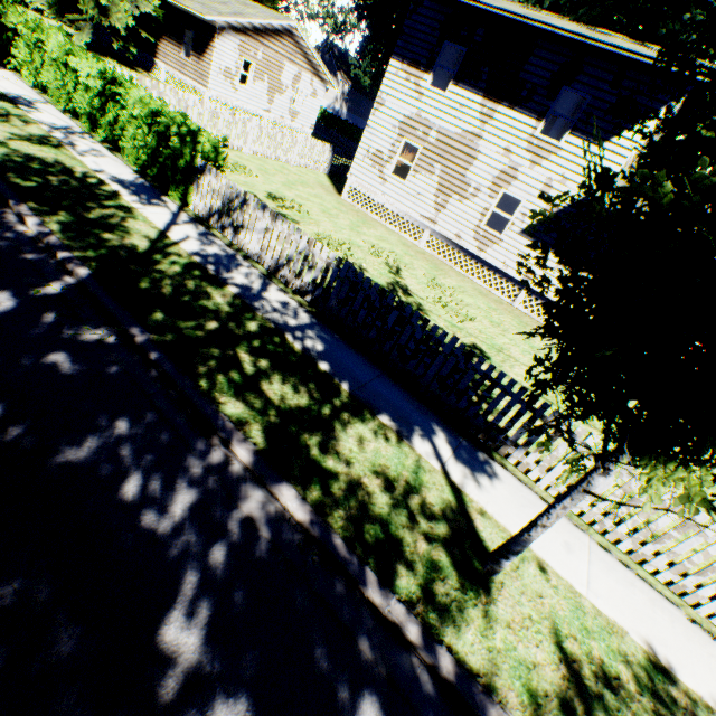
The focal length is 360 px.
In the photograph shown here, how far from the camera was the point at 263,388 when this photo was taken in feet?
16.4

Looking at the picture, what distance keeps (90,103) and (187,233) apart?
19.8 feet

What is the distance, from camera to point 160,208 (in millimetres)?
8289

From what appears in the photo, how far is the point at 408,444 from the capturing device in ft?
17.4

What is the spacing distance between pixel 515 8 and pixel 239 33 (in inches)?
676

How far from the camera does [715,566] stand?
482cm

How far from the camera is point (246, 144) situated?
17.1 meters

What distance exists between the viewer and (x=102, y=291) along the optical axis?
5223mm

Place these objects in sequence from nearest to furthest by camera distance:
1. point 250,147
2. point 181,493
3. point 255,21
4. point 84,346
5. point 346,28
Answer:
point 181,493 → point 84,346 → point 250,147 → point 255,21 → point 346,28

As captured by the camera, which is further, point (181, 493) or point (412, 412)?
point (412, 412)

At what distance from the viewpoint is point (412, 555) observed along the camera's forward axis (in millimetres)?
3895

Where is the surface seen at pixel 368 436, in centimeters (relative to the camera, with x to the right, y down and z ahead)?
(15, 112, 509)

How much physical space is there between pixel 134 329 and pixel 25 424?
1.78 m

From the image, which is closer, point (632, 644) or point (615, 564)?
point (632, 644)

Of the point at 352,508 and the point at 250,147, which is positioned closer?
the point at 352,508

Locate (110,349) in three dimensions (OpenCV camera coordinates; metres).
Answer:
(-3.18, -0.11, 4.59)

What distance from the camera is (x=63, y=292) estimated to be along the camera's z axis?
5.05 m

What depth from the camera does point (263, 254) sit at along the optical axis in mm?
8047

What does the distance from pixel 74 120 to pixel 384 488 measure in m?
13.9

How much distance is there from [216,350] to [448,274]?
460 inches

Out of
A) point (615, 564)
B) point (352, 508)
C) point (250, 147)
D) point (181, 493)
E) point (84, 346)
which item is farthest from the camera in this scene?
point (250, 147)

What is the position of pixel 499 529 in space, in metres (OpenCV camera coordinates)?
(1.86, 2.26, 4.70)

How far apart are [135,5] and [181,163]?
22863 millimetres
